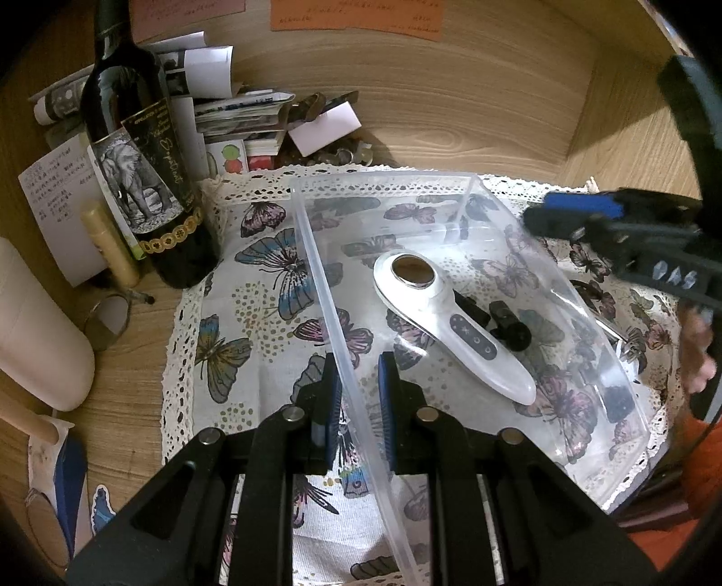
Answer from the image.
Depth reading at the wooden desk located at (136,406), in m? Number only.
0.151
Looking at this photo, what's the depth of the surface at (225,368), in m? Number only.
0.172
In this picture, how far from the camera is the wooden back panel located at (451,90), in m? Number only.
0.297
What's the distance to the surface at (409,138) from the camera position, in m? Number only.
0.350
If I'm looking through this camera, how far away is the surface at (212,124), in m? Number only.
0.179
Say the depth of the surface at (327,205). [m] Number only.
0.208
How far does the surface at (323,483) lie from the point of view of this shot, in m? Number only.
0.132
